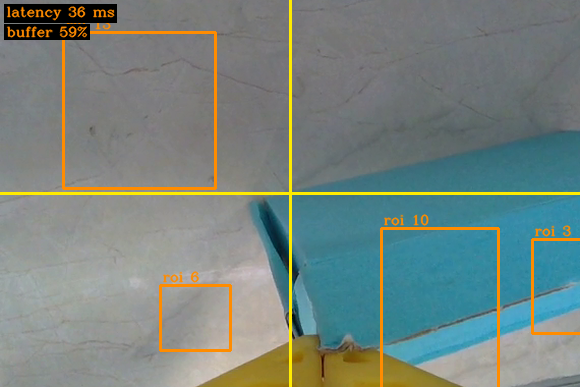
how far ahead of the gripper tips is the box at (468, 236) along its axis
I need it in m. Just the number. 0.037
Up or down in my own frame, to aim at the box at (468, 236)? up
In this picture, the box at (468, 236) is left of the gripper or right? right
